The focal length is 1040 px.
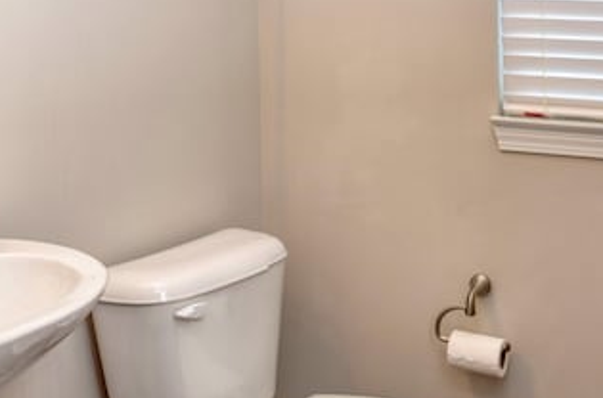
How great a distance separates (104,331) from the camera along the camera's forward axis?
211cm

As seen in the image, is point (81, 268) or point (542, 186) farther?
point (542, 186)

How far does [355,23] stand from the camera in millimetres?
2369

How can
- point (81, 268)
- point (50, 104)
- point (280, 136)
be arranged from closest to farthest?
point (81, 268), point (50, 104), point (280, 136)

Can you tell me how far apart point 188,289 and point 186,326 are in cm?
7

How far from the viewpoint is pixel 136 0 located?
7.26 feet

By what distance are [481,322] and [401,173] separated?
0.38 m

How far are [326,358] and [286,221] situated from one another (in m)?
0.35

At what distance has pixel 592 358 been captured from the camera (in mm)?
2178

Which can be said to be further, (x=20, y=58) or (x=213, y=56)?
(x=213, y=56)

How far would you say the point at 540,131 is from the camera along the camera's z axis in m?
2.14

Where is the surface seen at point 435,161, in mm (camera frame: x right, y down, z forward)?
(301, -84, 2313)

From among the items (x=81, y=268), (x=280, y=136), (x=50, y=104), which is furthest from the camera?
(x=280, y=136)

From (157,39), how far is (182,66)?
9 cm

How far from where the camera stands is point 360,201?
244 centimetres

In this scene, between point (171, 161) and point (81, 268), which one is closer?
point (81, 268)

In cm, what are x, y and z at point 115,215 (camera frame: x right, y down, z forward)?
(-39, 3, 221)

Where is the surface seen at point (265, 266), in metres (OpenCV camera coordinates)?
(-0.08, 0.14, 2.23)

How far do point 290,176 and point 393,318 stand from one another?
0.43 meters

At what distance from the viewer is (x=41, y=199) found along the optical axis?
6.81 ft

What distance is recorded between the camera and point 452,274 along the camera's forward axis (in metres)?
2.33

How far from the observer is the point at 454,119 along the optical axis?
227cm

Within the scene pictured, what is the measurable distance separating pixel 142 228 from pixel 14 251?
452 millimetres
